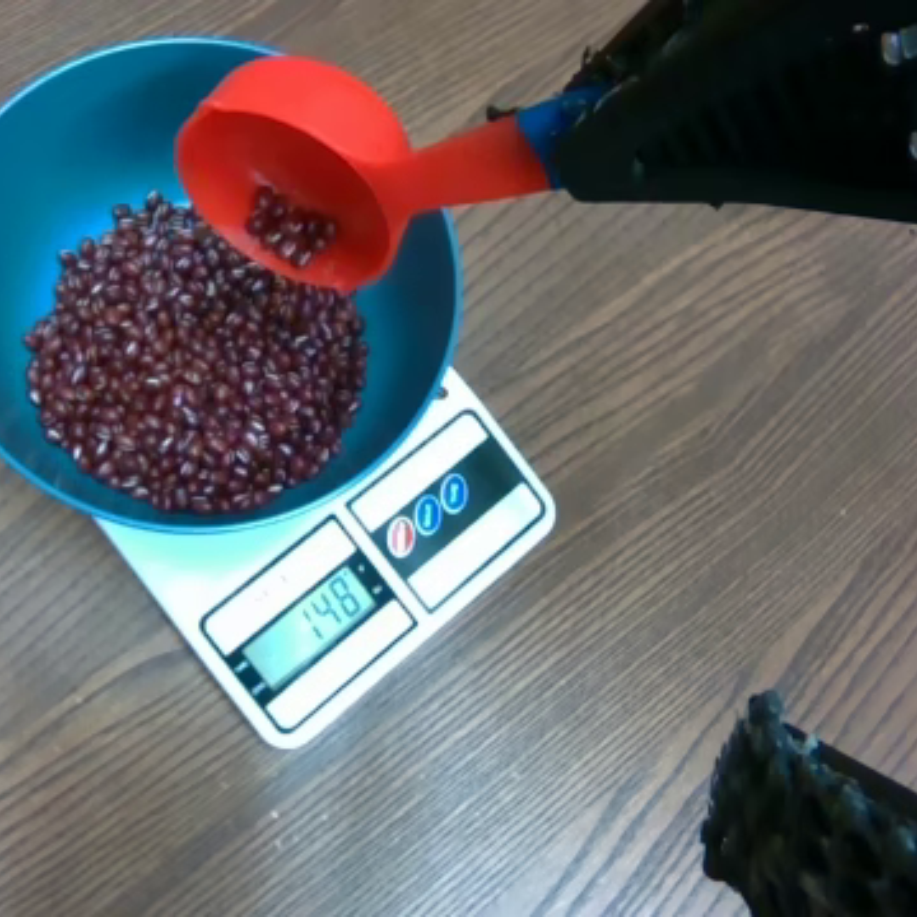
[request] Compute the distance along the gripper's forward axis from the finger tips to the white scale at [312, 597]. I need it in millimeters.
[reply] ~196 millimeters.
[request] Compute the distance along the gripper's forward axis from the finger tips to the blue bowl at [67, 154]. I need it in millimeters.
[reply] ~240 millimeters.
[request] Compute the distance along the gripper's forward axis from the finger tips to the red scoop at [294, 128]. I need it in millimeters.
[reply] ~148 millimeters.
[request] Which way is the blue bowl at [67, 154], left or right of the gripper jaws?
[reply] Left.
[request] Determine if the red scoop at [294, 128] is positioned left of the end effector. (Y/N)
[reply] Y.
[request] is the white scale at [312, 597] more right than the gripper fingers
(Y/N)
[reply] N.
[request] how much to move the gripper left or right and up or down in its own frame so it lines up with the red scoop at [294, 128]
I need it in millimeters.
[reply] 11 millimeters left, then 56 millimeters up.
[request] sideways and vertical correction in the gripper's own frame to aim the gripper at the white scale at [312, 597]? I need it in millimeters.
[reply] 10 millimeters left, then 117 millimeters down.
